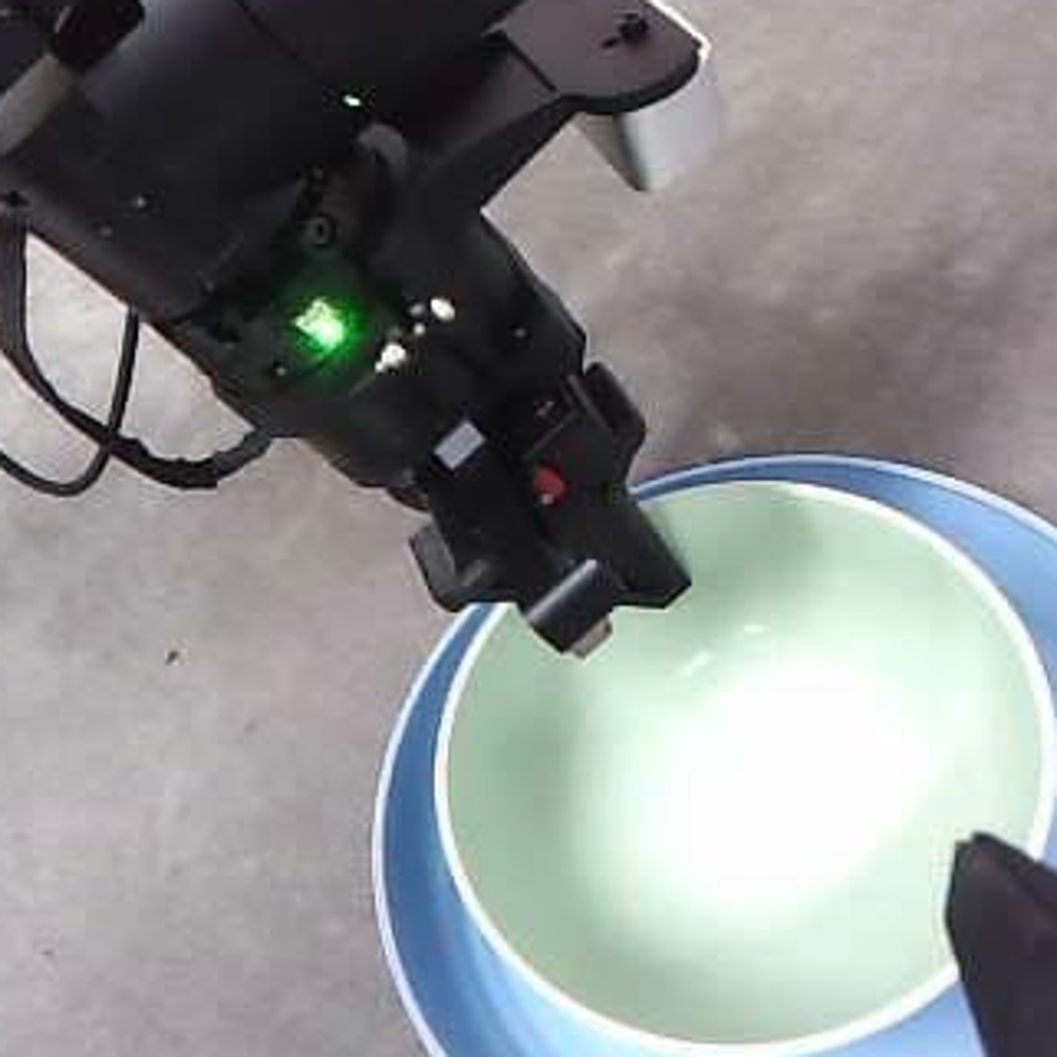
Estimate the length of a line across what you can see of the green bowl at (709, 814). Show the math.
Real span ≈ 13.9 cm
Edge pixels: (578, 1009), (911, 522)
Span in the image = √((911 - 578)² + (1009 - 522)²) = 590 px
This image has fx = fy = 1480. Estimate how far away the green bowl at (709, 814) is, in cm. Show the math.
Distance from the camera = focal length × real span / span in the image = 1480 × 13.9 / 590 = 34.9 cm
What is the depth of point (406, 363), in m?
0.286
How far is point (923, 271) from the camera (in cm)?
45.6
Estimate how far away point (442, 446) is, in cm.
30.3
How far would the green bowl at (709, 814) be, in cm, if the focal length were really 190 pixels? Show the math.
Distance from the camera = focal length × real span / span in the image = 190 × 13.9 / 590 = 4.5 cm
